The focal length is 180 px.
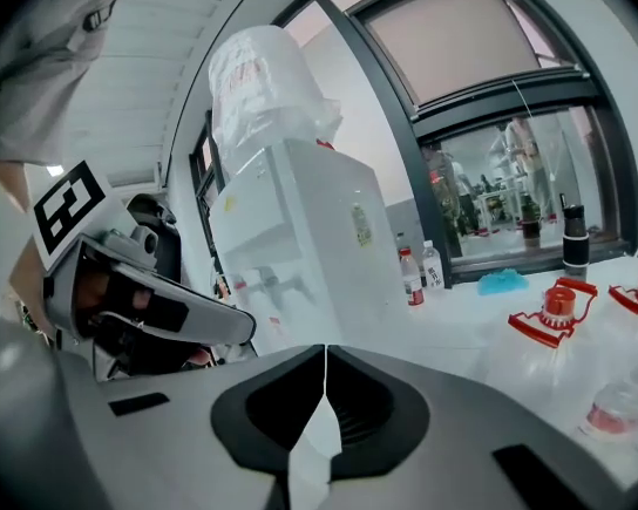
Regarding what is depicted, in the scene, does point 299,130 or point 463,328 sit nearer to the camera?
point 299,130

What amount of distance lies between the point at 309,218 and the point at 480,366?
0.476m

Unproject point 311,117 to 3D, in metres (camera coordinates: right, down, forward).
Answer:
(-0.017, -0.262, 0.291)

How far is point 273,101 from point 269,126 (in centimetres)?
5.2

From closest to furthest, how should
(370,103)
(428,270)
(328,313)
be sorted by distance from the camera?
(328,313) < (428,270) < (370,103)

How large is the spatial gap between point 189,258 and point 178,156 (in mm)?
1692

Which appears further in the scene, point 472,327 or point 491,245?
point 491,245

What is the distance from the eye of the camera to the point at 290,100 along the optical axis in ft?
0.895

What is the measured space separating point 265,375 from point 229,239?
0.303 m

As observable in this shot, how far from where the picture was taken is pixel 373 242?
0.307 m

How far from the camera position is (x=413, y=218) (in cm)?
78.2

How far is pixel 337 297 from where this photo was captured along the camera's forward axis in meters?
0.203

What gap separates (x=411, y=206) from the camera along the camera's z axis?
767 mm

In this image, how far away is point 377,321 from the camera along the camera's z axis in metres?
0.272

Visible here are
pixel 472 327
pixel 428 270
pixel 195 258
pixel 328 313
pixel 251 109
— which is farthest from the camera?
pixel 195 258

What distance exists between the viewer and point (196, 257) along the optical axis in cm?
230.3

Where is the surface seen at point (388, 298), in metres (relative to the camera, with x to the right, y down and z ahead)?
(0.137, 0.085, 0.326)

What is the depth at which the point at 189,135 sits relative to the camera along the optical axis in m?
1.970

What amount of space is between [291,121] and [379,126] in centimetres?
67.3

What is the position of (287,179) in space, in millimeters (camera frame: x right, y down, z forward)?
(-35, -84, 189)

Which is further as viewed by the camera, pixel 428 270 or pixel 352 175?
pixel 428 270

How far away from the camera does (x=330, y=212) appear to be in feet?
0.723

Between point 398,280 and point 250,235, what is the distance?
327 millimetres
